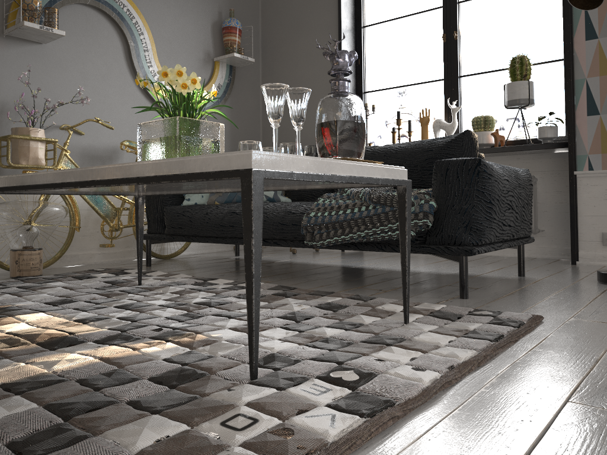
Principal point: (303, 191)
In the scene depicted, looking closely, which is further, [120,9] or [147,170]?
[120,9]

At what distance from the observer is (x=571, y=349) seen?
1.38 m

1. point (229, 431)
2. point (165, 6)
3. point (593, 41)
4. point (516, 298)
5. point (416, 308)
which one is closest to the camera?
point (229, 431)

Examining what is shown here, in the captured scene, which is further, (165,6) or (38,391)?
(165,6)

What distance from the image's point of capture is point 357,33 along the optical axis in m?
4.69

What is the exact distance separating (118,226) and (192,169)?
260 cm

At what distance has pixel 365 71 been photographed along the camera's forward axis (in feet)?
15.3

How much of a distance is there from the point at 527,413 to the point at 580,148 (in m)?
2.87

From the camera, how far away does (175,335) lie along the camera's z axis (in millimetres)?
1493

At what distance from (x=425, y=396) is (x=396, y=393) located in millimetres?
60

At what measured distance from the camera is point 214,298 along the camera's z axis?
2.22 metres

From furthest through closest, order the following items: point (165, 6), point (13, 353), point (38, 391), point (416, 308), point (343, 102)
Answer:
1. point (165, 6)
2. point (416, 308)
3. point (343, 102)
4. point (13, 353)
5. point (38, 391)

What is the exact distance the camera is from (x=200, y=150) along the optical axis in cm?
177

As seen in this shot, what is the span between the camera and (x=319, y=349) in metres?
1.35

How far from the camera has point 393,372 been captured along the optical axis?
1.12 m

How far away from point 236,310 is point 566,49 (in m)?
2.81

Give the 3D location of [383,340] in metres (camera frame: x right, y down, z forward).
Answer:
(0.22, 0.40, 1.42)

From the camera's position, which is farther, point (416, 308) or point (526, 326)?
point (416, 308)

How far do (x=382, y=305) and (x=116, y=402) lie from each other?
114cm

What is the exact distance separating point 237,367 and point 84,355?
40cm

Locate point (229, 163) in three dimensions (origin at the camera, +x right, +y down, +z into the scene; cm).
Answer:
(-16, -6, 115)

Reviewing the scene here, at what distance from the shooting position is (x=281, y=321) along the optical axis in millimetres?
1681

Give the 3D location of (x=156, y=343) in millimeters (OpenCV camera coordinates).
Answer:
(-393, 408, 1405)
